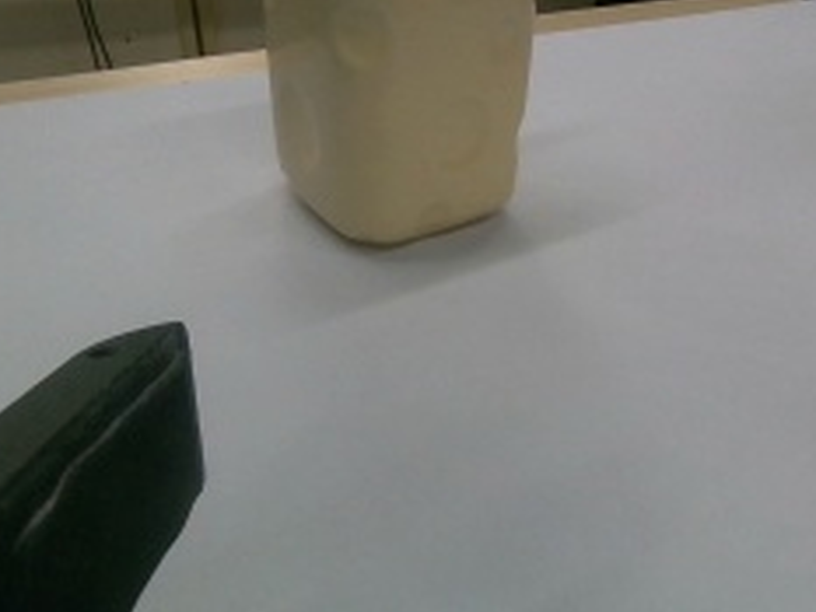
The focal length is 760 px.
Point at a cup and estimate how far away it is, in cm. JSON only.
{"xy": [397, 15], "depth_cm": 23.7}
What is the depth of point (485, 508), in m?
0.199
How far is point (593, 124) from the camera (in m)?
0.405
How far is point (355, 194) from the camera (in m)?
0.274
